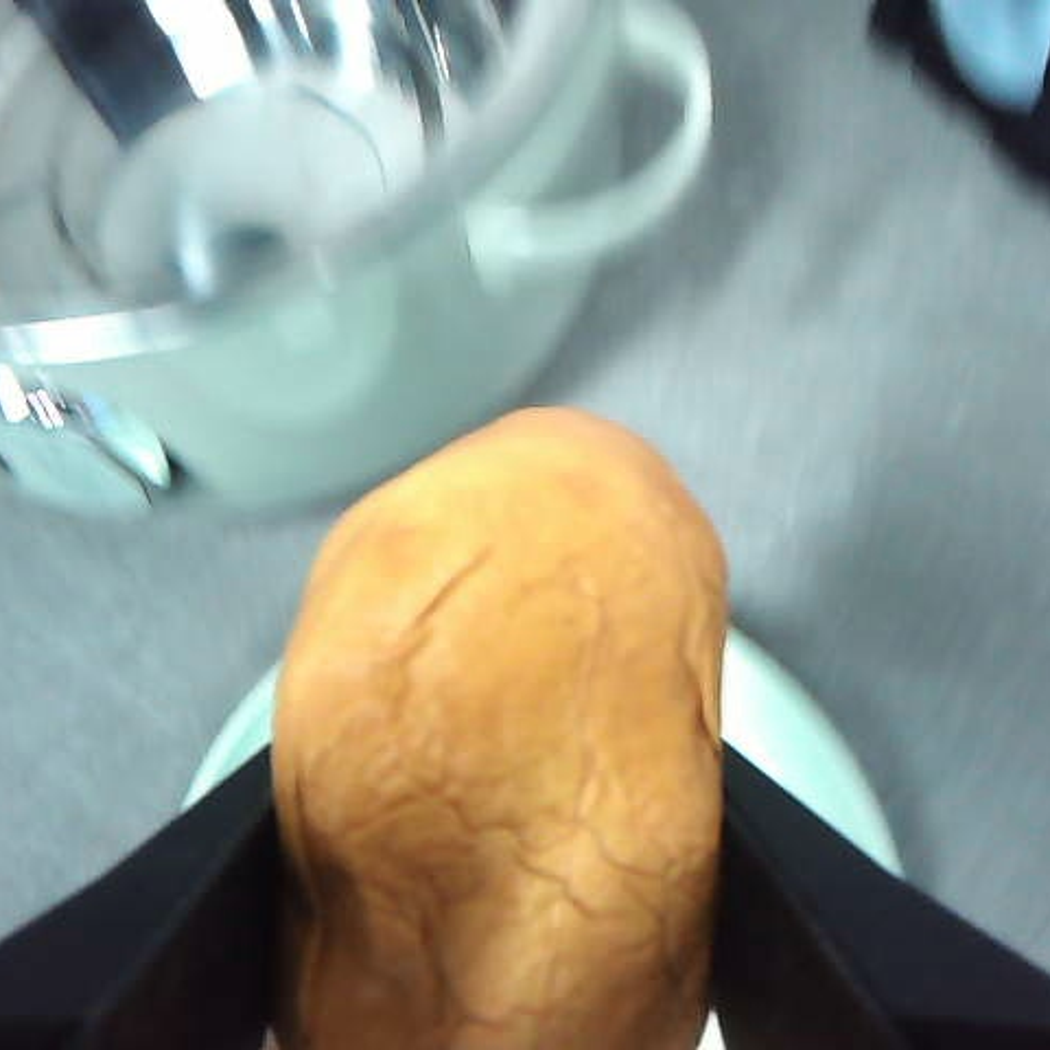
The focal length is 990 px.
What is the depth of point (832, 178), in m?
0.351
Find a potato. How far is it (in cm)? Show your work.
Location: (499, 716)
Edges: (276, 729), (718, 729)
Apparent size = 718 - 276 = 442 px
Physical size ~ 4.2 cm
Depth = focal length * physical size / apparent size = 990 * 4.2 / 442 = 9.4 cm
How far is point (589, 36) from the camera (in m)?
0.228
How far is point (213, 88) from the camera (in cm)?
35.9
